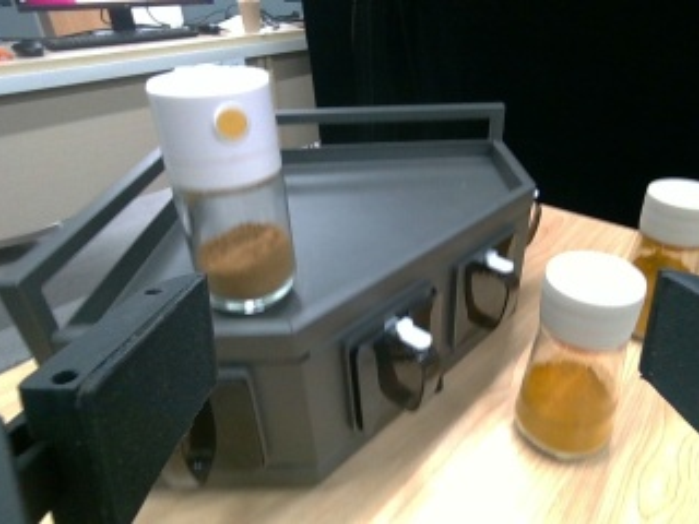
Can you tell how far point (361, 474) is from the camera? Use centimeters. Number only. 31.7
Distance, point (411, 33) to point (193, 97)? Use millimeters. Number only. 1378
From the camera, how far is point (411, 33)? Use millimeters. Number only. 1414
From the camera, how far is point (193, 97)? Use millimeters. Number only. 208
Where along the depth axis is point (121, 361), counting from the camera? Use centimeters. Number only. 6.6
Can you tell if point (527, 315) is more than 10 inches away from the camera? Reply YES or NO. YES
